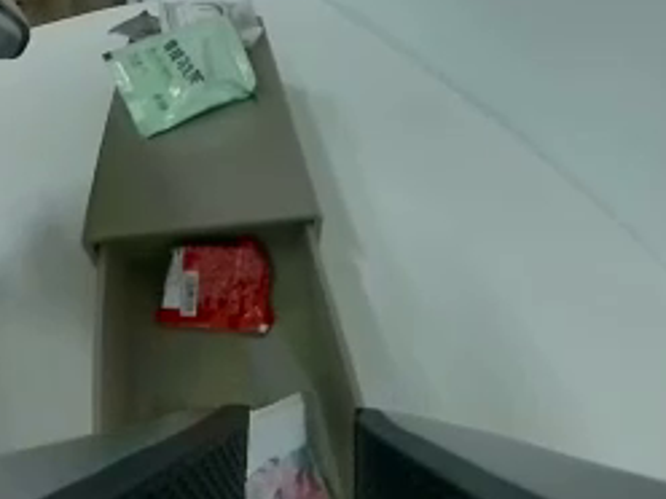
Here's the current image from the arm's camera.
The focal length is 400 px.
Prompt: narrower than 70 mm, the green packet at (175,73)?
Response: no

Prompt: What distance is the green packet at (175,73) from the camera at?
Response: Roughly 10 in.

